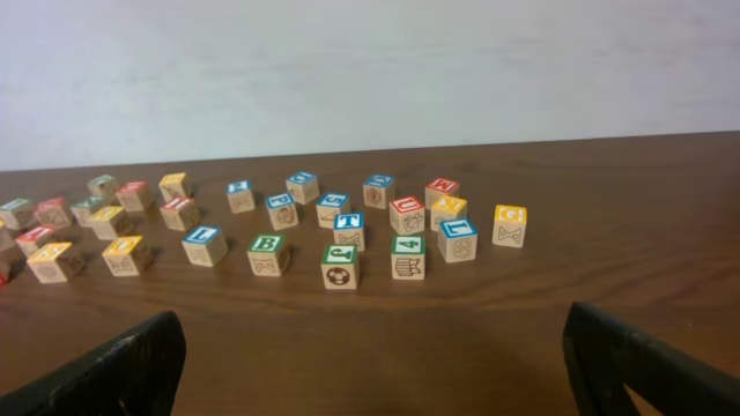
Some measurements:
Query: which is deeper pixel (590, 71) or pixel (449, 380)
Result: pixel (590, 71)
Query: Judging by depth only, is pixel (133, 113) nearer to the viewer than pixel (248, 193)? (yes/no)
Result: no
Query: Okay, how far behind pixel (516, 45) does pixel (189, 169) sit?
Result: roughly 8.4 cm
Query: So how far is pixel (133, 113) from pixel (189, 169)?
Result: roughly 12.8 cm
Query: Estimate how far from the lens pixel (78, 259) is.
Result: roughly 40.4 cm
